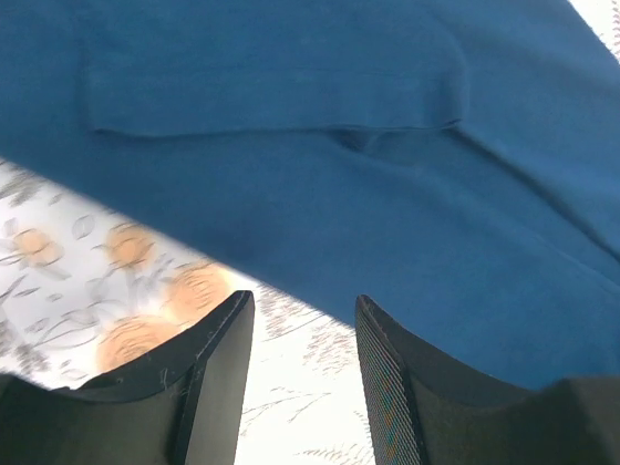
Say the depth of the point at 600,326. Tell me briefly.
About 312 mm from the camera.
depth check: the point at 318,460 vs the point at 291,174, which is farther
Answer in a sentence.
The point at 318,460, it's more distant.
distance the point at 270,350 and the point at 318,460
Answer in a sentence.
The distance is about 84 mm.
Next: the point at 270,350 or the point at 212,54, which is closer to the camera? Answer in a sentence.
Pretty sure it's the point at 212,54.
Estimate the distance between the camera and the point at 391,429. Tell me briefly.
Maybe 81 mm.
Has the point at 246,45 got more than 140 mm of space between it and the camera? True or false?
true
